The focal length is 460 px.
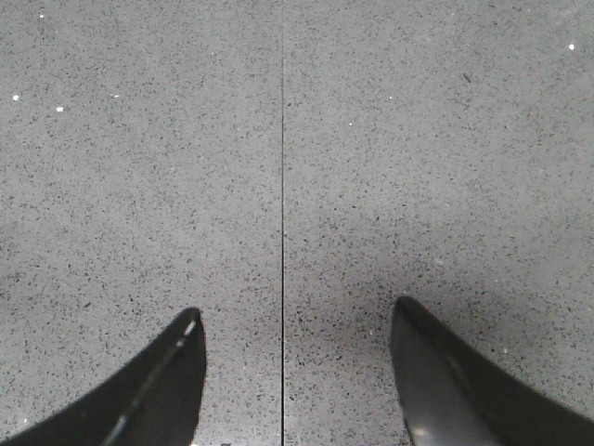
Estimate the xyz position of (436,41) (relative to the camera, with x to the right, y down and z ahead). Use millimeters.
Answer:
(135, -162, 436)

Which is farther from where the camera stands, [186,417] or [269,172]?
[269,172]

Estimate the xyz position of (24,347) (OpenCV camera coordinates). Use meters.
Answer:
(-0.207, 0.104, 0.355)

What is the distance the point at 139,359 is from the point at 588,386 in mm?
355

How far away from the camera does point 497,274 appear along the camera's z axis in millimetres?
359

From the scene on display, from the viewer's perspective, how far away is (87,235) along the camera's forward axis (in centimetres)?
38.4

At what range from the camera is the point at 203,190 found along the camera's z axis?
1.292 feet

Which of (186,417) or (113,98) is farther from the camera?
(113,98)

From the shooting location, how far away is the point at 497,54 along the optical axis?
1.406 ft

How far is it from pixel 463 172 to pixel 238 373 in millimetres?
246

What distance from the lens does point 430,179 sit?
0.389 meters

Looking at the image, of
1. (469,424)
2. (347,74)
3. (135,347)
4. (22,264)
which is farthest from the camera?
(347,74)

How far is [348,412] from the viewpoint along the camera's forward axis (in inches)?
13.01

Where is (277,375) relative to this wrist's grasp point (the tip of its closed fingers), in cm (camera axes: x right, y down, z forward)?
(-1.5, 8.9, 22.4)

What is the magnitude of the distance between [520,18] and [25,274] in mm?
499

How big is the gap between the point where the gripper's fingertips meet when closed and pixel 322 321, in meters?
0.242

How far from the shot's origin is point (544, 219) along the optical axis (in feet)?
1.223

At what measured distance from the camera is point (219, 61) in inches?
17.27

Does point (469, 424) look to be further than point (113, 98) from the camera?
No

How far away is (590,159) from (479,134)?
92mm

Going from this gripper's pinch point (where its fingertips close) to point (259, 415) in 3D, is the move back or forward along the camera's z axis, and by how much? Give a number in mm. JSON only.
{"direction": "forward", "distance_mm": 215}

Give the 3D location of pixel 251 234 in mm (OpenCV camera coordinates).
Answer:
(-35, 18, 378)

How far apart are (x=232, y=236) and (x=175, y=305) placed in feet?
0.229

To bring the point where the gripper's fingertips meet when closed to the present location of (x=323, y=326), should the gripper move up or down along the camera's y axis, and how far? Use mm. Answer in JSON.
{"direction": "down", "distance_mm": 56}

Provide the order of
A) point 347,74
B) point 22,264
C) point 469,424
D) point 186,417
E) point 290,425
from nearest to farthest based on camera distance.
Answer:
point 469,424, point 186,417, point 290,425, point 22,264, point 347,74

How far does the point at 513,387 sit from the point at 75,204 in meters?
0.390

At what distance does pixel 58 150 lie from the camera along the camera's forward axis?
0.412m
